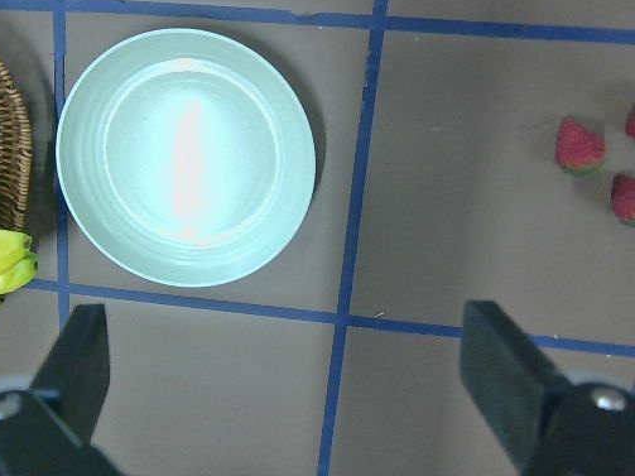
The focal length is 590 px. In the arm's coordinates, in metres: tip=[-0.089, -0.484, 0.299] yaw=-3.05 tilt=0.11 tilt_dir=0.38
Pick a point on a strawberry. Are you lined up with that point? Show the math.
Strawberry: at (580, 147)
Spot straight below the gripper: (306, 134)
Error right in the image ≈ 0.186 m
Error up in the image ≈ -0.008 m
Image right, in the arm's axes = (cos(yaw), sin(yaw)) = (cos(-3.05), sin(-3.05)) = (-0.996, -0.091)
Image up, in the arm's axes = (-sin(yaw), cos(yaw)) = (0.091, -0.996)
Move = error right × image right + error up × image up = 0.186 × (-0.996, -0.091) + (-0.008) × (0.091, -0.996) = (-0.186, -0.009) m
Target = tip + move = (-0.089, -0.484) + (-0.186, -0.009) = (-0.275, -0.493) m
Distance to move = √((-0.186)² + (-0.009)²) = 0.186 m
Lined up (within 0.02 m)? 0.186 ≥ 0.02, so no
